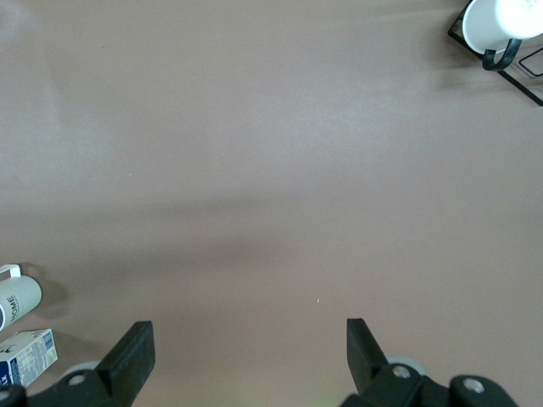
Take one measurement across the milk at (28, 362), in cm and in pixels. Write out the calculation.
True size ≈ 10.6 cm
Edges: (28, 331), (28, 385)
Size in pixels = 385 - 331 = 54 px
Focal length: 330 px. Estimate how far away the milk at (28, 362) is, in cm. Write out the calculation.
Depth = focal length × true size / size in pixels = 330 × 10.6 / 54 = 64.8 cm
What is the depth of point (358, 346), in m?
0.127
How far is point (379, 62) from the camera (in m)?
0.581
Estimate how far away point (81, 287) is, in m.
0.657
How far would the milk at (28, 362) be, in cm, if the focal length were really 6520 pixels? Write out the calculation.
Depth = focal length × true size / size in pixels = 6520 × 10.6 / 54 = 1279.9 cm
